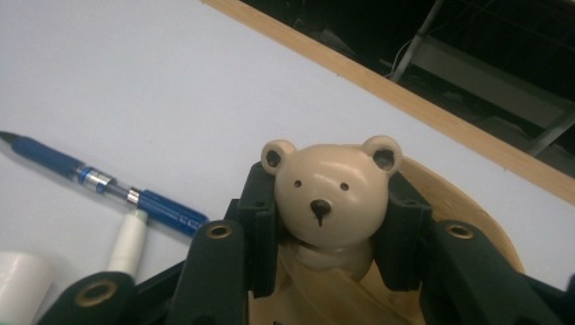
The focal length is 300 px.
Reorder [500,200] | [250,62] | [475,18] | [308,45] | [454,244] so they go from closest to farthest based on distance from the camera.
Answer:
[454,244] < [500,200] < [250,62] < [308,45] < [475,18]

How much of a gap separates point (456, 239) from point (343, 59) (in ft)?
1.277

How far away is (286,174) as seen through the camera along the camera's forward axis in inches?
3.19

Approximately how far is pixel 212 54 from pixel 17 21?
16.4 centimetres

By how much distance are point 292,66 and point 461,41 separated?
1711mm

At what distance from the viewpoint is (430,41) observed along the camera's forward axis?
1.470 meters

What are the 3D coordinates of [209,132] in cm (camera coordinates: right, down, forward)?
(-6.0, -2.3, 22.8)

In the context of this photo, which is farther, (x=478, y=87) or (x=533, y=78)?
(x=533, y=78)

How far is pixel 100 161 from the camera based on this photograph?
0.186 meters

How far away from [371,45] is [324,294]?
5.858 feet

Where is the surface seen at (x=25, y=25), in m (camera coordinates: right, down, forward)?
(-0.226, -0.119, 0.258)

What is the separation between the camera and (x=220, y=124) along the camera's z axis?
9.35 inches

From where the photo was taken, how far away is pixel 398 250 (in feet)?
0.247

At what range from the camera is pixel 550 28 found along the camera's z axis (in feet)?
4.707

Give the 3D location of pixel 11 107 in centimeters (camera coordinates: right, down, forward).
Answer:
(-18.2, -3.6, 19.6)

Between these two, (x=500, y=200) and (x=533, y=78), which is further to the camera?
(x=533, y=78)

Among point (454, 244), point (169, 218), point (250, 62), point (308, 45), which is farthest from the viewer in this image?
point (308, 45)

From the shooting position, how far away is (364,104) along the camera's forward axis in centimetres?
31.0

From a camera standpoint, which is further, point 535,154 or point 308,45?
point 535,154

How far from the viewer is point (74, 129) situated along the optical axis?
198 mm

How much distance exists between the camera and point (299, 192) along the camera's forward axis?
77 millimetres

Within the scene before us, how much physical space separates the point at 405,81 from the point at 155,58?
1794mm

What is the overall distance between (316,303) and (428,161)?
0.233m
